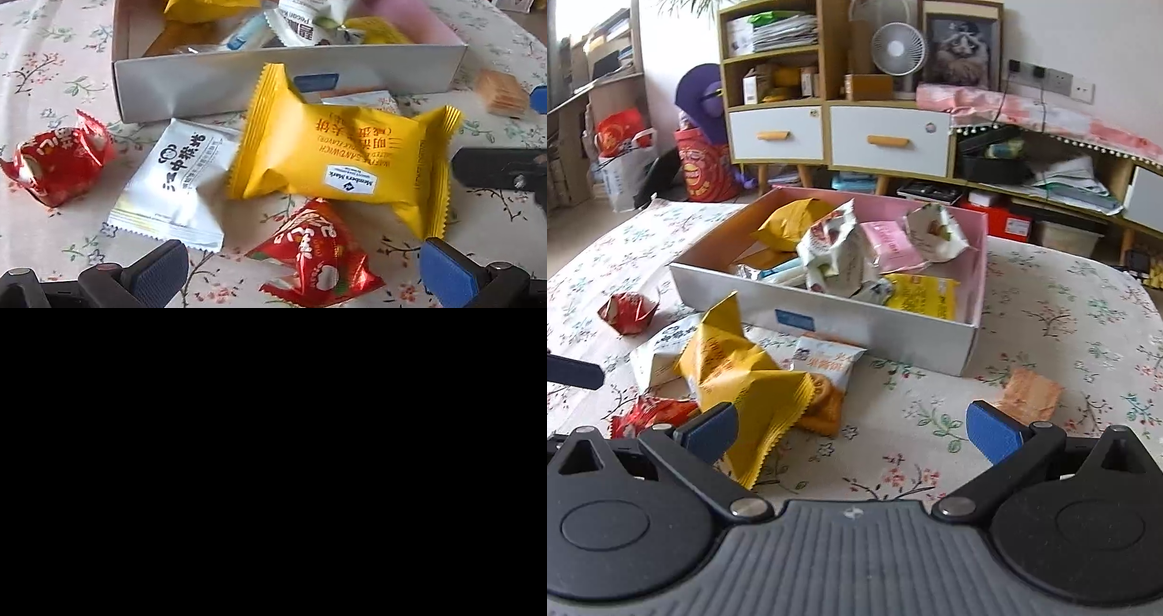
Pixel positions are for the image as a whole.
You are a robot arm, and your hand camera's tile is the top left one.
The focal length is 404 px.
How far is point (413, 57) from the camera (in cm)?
27.6
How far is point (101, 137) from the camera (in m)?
0.200
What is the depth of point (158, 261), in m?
0.111
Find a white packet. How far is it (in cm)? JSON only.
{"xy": [179, 186], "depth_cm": 19.4}
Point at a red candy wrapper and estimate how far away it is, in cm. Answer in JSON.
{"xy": [319, 256], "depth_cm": 15.8}
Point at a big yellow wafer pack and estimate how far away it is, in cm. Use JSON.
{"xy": [341, 154], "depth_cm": 18.7}
